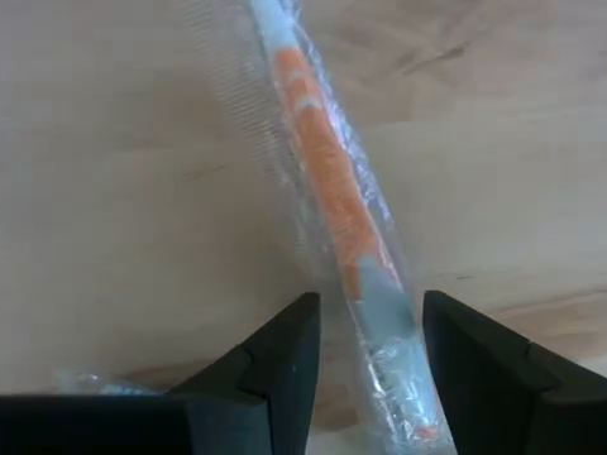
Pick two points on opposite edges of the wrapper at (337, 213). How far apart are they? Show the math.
Real span ≈ 2.4 cm
Edges: (293, 234), (380, 194)
Apparent span = √((380 − 293)² + (234 − 194)²) = 96 px
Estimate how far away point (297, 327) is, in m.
0.081
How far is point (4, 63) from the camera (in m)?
0.077
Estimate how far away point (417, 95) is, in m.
0.099
